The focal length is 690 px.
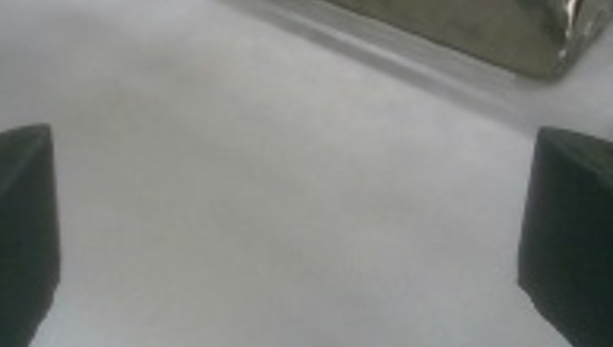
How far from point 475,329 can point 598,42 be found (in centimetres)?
13.4

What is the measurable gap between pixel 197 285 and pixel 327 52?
11.8 cm

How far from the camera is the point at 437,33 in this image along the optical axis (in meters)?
0.274

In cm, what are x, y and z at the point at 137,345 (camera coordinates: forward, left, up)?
(20.5, 5.1, -5.1)

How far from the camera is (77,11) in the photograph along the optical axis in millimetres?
325

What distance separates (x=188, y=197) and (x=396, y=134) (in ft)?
0.256

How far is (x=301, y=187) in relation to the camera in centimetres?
23.9

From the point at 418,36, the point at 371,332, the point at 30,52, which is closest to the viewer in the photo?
the point at 371,332

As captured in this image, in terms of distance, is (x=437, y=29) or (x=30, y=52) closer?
(x=437, y=29)

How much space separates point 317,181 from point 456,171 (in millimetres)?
47

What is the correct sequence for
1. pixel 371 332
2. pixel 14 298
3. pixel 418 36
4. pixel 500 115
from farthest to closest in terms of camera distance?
pixel 418 36
pixel 500 115
pixel 371 332
pixel 14 298

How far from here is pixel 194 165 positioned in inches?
9.88

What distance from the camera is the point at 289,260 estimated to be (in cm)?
22.1

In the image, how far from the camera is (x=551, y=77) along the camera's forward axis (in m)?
0.258

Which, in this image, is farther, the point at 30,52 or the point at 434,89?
the point at 30,52

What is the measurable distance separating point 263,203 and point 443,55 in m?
0.098

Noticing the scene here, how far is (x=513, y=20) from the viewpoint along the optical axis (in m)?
0.248

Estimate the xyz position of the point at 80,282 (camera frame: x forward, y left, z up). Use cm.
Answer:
(22.1, 7.4, -3.6)

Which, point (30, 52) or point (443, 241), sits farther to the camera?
point (30, 52)

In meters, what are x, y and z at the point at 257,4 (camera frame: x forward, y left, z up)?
(0.312, 0.023, 0.078)

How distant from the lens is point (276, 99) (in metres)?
0.270

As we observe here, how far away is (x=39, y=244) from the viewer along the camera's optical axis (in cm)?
8.6

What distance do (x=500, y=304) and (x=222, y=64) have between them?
0.481 ft
